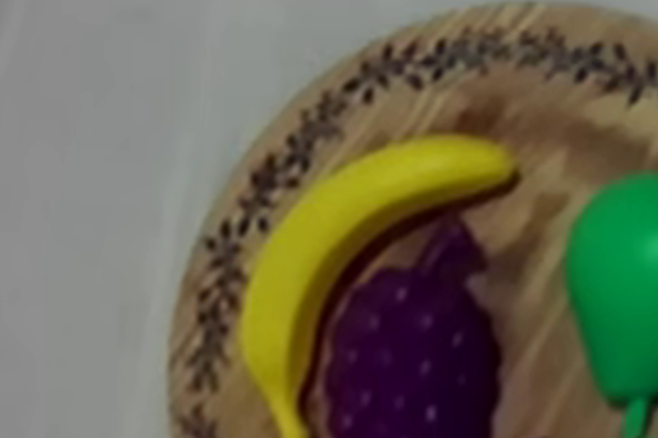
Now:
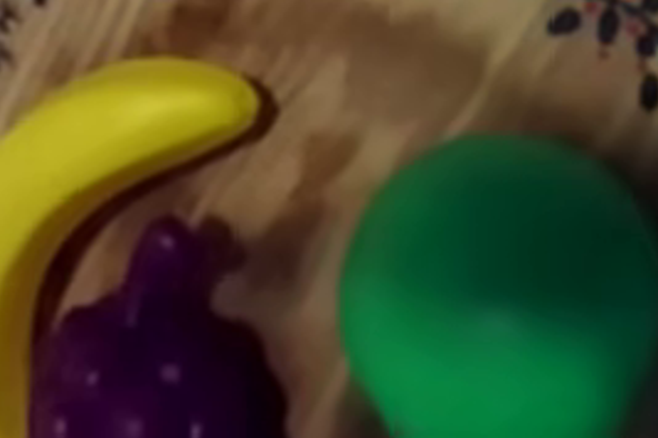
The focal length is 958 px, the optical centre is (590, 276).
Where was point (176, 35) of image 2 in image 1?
[460, 130]
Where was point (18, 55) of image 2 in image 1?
[346, 132]
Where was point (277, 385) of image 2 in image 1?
[497, 346]
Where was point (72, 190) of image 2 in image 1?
[394, 198]
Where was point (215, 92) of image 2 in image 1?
[488, 154]
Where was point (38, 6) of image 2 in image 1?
[365, 103]
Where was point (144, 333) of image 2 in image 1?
[434, 276]
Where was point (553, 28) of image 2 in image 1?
out of view
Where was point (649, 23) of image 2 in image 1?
out of view
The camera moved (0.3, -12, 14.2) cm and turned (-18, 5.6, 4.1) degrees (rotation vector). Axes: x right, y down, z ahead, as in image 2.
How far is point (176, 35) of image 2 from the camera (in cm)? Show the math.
In image 1: (460, 130)
Lens distortion: too large to triangulate
Depth ≈ 22.6 cm
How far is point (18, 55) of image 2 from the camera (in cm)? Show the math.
In image 1: (346, 132)
Lens distortion: too large to triangulate
Depth ≈ 23.2 cm
